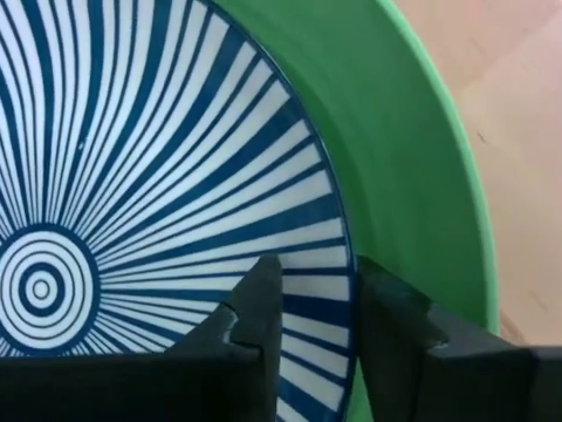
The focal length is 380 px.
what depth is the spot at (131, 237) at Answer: 0.123 m.
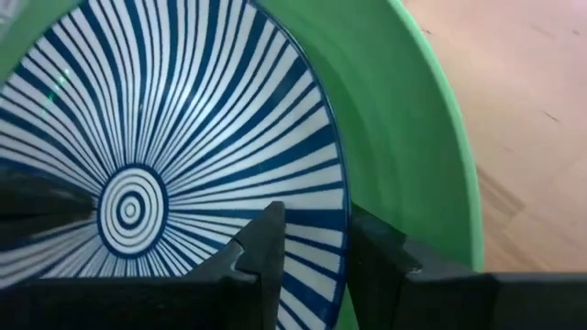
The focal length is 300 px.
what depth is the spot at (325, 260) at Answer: 0.099 m.
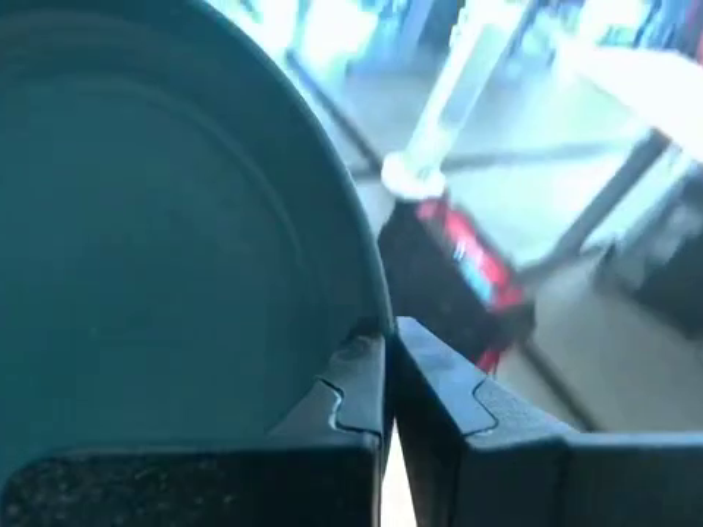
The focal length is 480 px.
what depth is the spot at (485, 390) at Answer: 0.072 m.
